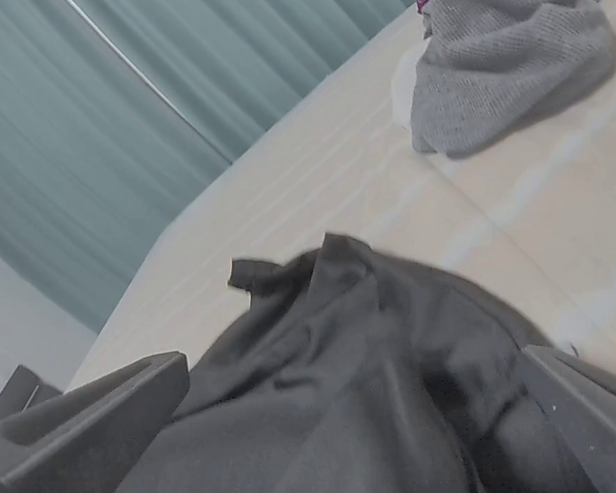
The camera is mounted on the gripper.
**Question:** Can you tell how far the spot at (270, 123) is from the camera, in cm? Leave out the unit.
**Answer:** 150

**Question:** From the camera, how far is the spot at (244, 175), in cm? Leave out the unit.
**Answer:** 86

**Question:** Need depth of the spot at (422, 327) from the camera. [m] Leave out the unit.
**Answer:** 0.16

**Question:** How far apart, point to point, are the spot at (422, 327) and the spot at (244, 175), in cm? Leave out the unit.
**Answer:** 76

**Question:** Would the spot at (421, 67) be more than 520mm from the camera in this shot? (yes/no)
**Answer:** no

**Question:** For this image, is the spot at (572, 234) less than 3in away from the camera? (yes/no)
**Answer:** no

